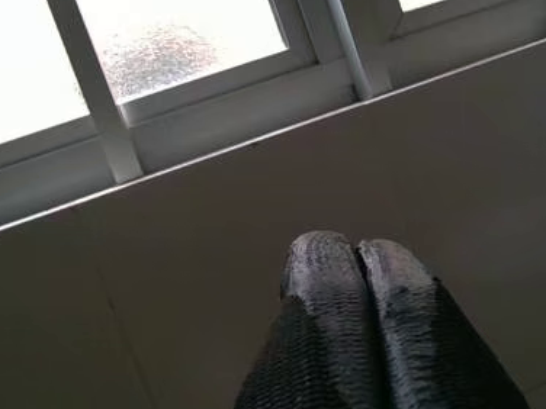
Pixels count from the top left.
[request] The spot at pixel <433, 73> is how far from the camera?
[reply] 0.429 metres.
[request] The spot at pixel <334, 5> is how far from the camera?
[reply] 0.404 metres.
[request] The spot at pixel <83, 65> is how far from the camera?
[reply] 0.369 metres.
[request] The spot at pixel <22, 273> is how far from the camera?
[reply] 0.325 metres.
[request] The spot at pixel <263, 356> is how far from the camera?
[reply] 0.071 metres.
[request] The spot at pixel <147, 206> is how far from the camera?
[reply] 0.331 metres.
